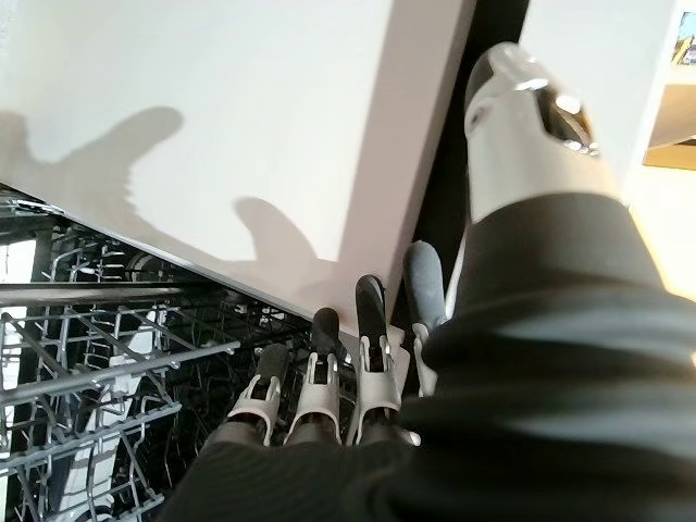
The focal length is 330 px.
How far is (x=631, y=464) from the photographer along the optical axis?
0.043 m

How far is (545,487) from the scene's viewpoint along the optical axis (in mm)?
46

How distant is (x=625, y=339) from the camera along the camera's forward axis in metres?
0.046

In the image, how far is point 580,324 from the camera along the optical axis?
1.86 inches

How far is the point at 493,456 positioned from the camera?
50 mm

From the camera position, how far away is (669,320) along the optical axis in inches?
1.82

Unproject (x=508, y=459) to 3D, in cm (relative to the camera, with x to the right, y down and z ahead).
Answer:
(2.4, 2.8, 4.9)

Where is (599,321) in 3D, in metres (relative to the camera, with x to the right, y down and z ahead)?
(0.035, 0.008, 0.047)

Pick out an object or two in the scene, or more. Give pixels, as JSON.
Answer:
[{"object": "dishwasher rack", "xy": [98, 370]}]

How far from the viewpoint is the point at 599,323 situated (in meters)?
0.047

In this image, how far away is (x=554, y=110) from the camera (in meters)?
0.074
